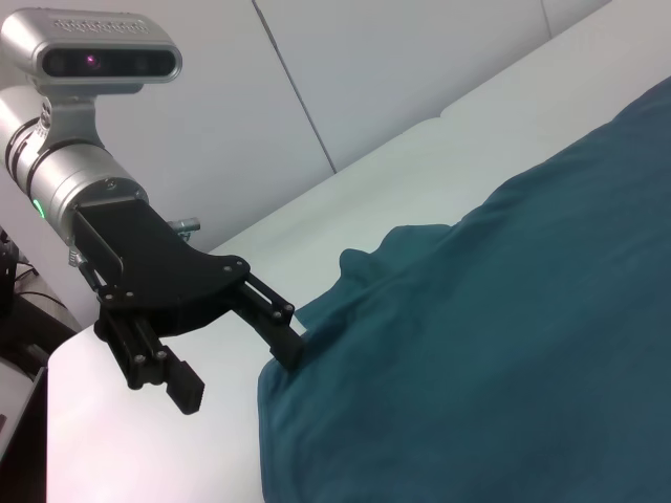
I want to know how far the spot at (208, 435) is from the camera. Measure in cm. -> ~49.3 cm.
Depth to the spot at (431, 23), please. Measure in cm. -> ~84.9 cm.
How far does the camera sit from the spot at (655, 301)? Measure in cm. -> ~40.8 cm.
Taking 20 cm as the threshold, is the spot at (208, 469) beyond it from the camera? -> Yes.
